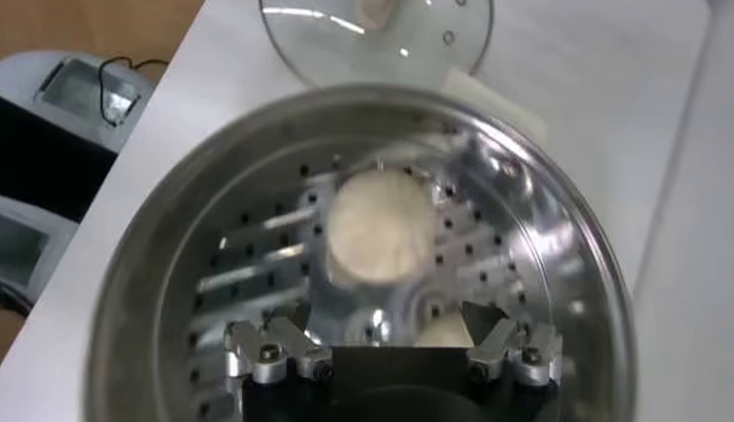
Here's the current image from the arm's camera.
### In terms of distance from the camera, does the surface at [486, 393] exceed the surface at [728, 357]? Return a boolean.
False

### please estimate depth for the bun at [381, 226]
Use m.
0.244 meters.

### What is the depth value of the surface at [561, 128]? Use m.
0.486 meters.

